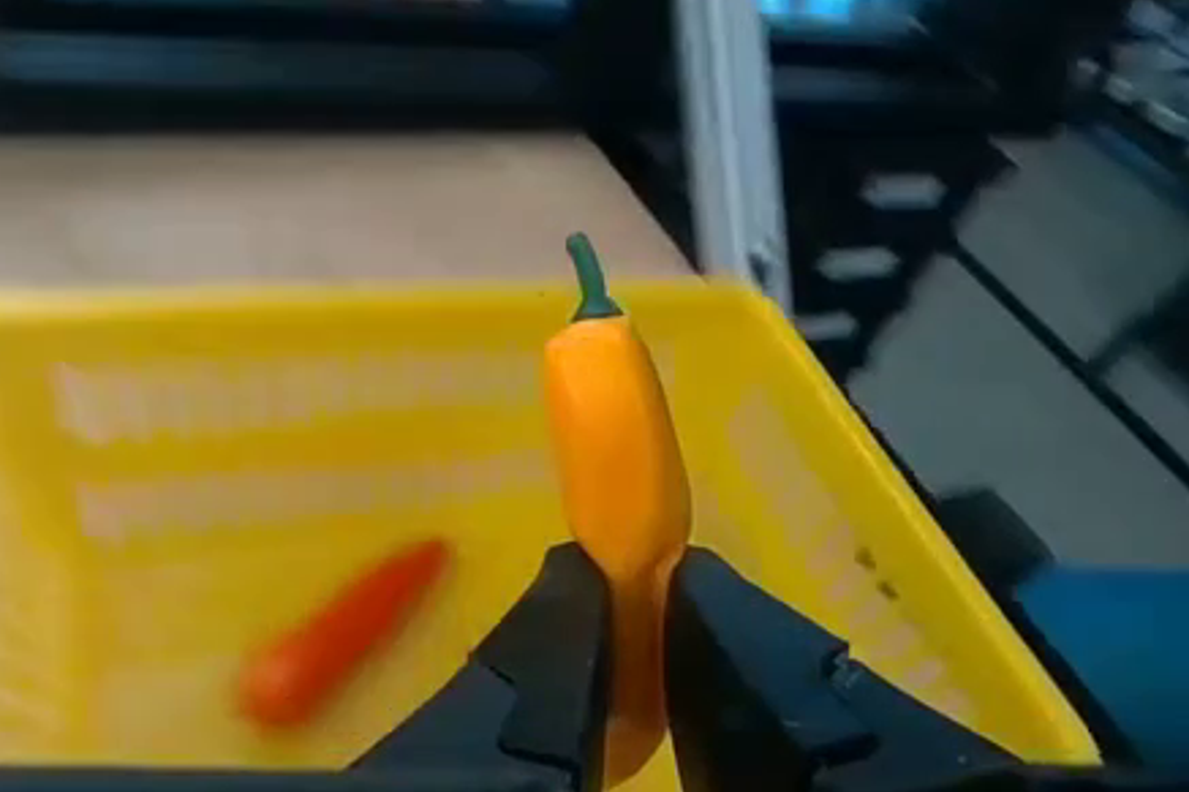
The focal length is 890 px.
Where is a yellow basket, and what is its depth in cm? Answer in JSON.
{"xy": [178, 447], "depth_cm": 16.2}
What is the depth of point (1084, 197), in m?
2.319
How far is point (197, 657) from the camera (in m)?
0.160
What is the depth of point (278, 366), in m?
0.159
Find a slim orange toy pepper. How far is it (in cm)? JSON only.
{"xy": [613, 439], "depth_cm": 10.1}
